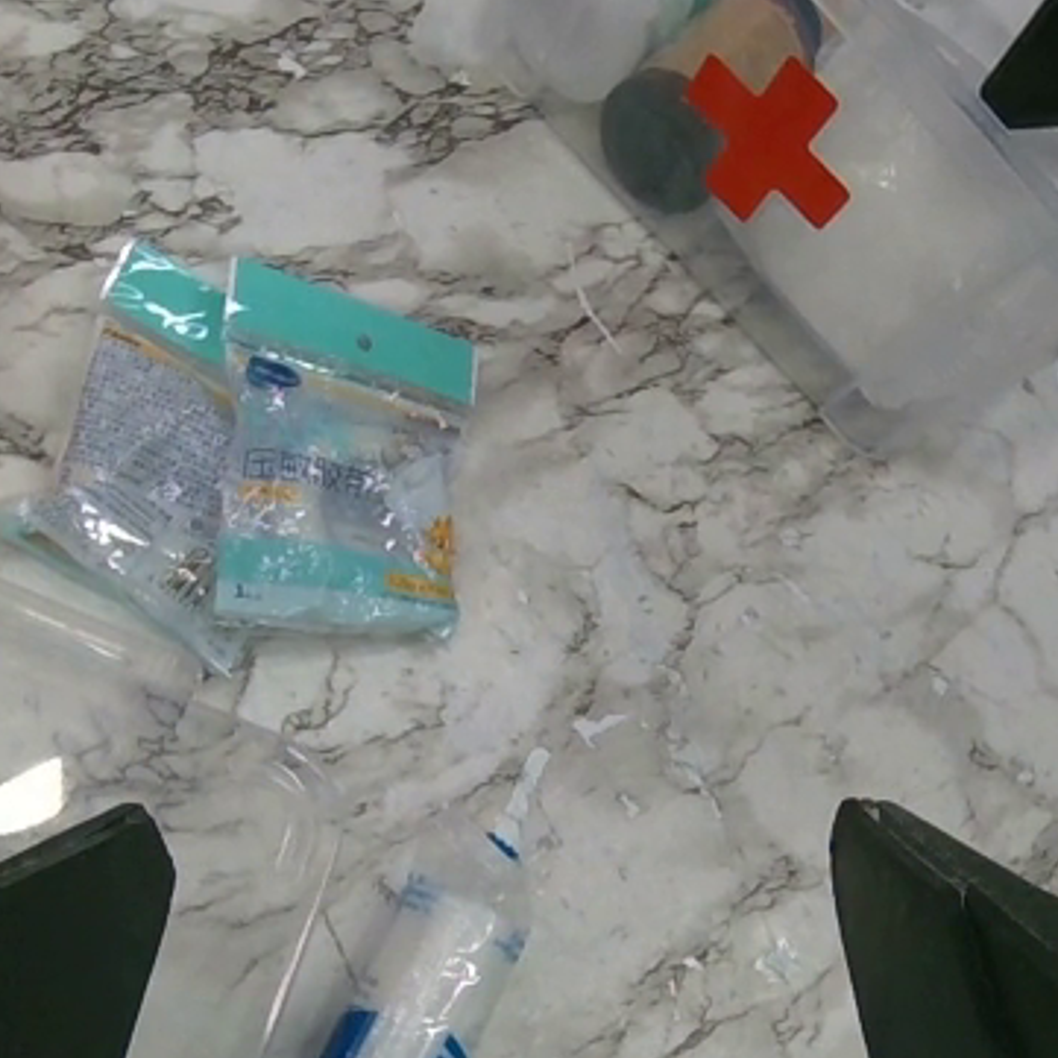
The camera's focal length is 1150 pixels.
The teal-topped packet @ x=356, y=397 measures 6.4 cm across.
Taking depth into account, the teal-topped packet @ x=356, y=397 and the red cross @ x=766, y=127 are 13.9 cm apart.
